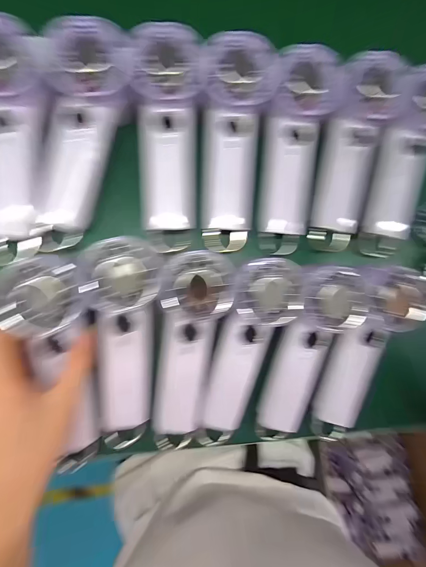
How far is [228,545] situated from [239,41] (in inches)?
18.06

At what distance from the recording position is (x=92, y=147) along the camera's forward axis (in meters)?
0.26

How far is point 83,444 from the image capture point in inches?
9.61

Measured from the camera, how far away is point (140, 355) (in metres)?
0.26

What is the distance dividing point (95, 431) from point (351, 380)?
26.1cm

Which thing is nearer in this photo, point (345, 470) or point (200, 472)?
point (200, 472)

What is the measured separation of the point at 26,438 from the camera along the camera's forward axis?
199 millimetres

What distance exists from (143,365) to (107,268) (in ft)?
0.33

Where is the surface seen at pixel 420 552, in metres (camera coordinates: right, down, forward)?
(0.670, 0.870, 0.878)

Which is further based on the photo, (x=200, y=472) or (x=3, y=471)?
(x=200, y=472)

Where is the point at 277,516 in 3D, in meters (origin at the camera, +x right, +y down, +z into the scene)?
(0.066, 0.239, 0.278)

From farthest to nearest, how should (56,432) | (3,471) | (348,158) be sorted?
(348,158), (56,432), (3,471)

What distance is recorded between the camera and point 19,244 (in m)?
0.25

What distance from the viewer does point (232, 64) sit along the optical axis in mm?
246

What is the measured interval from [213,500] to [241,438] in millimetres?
90

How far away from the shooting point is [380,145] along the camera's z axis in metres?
0.29

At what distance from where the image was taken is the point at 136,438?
26.2 centimetres

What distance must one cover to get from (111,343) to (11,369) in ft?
0.24

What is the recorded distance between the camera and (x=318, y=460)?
622mm

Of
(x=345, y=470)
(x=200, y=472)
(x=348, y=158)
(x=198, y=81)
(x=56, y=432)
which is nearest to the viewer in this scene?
(x=56, y=432)

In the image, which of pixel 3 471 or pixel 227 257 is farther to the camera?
pixel 227 257

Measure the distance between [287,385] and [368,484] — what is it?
3.550ft

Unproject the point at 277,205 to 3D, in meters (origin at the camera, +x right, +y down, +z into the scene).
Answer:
(0.070, -0.084, 0.293)
